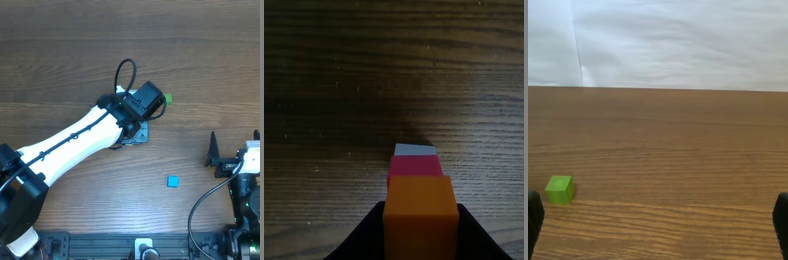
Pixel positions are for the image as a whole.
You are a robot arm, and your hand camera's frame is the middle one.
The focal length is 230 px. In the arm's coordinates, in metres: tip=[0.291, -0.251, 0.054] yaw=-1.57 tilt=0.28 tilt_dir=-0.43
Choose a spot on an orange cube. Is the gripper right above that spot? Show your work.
Orange cube: at (420, 202)
Spot straight below the gripper: (417, 217)
Error right in the picture ≈ 0.000 m
Error up in the picture ≈ 0.013 m
Picture right, in the arm's axes = (cos(yaw), sin(yaw)) = (cos(-1.57), sin(-1.57)) = (0.001, -1.000)
Picture up, in the arm's axes = (-sin(yaw), cos(yaw)) = (1.000, 0.001)
Move = error right × picture right + error up × picture up = 0.000 × (0.001, -1.000) + 0.013 × (1.000, 0.001) = (0.013, 0.000) m
Target = tip + move = (0.291, -0.251) + (0.013, 0.000) = (0.304, -0.251) m
Distance to move = √(0.013² + 0.000²) = 0.013 m
Lined up (within 0.02 m)? 0.013 < 0.02, so yes
